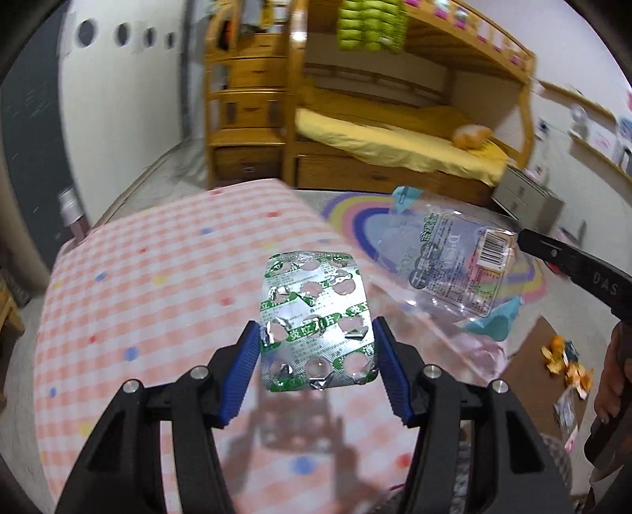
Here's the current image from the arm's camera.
closer to viewer the checked tablecloth at column 158, row 285 vs the surface at column 200, row 391 ... surface at column 200, row 391
estimated depth of the surface at column 312, row 204 (inches) ... 48.3
farthest of the surface at column 217, row 295 and the surface at column 281, row 98 ... surface at column 281, row 98
